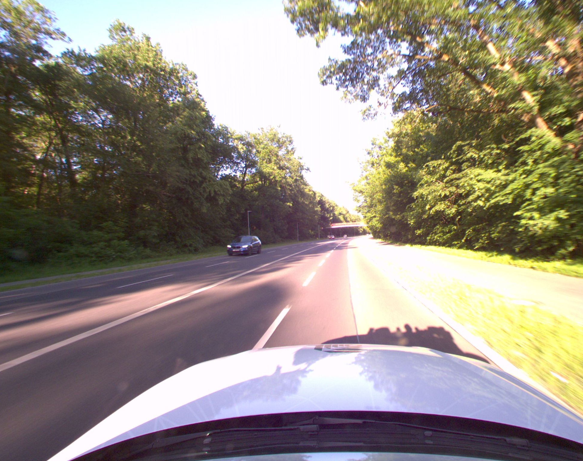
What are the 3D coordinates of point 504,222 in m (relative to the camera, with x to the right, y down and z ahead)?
(10.69, -0.40, 13.23)

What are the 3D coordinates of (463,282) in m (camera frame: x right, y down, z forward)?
(4.69, 1.41, 7.33)

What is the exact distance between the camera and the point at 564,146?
32.1 ft

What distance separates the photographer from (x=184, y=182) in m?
26.4

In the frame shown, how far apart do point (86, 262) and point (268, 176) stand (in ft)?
100

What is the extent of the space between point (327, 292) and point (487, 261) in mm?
9530

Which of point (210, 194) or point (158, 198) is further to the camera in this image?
point (210, 194)

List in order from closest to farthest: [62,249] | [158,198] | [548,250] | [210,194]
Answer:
[548,250] < [62,249] < [158,198] < [210,194]

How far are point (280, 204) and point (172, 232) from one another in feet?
66.8

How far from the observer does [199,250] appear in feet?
105

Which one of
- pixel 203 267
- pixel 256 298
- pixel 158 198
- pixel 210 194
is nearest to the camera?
pixel 256 298

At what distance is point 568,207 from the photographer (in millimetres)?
8537

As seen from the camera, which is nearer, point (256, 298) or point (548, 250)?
point (256, 298)

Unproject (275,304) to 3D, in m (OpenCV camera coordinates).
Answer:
(-0.32, 1.64, 6.66)

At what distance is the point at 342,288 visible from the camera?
811 centimetres

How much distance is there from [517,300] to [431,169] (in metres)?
14.4

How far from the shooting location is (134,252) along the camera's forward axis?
73.6 ft

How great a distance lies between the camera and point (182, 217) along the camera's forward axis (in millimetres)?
29844

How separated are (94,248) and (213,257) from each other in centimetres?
700

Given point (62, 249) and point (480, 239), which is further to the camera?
point (62, 249)

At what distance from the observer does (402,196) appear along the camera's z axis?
25.5 metres

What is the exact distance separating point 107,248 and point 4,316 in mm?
15811

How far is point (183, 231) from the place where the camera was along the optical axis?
30.6m
